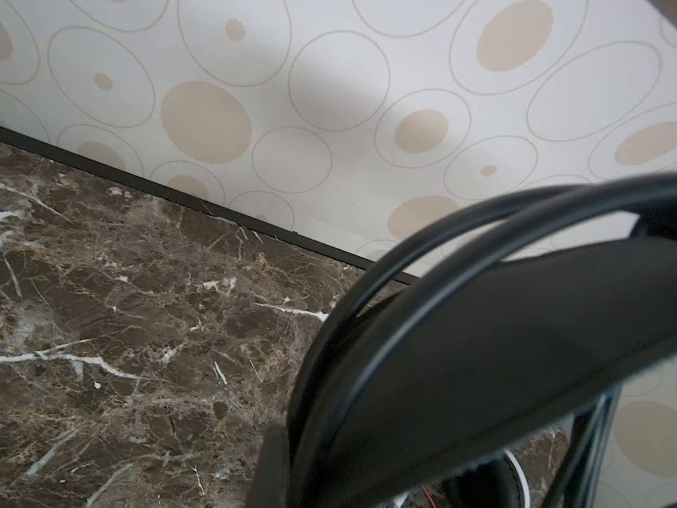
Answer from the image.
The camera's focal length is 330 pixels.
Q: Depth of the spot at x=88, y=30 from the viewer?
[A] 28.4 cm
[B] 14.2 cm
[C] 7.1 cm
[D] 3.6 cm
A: A
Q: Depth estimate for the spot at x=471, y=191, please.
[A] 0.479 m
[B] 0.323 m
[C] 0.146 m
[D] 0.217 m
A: A
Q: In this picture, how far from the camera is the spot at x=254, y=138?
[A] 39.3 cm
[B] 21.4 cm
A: A
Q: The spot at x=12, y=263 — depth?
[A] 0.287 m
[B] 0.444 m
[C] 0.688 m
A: A
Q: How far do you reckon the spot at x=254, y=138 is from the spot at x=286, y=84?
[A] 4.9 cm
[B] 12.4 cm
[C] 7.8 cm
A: C
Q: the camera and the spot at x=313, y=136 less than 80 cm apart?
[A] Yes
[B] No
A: A
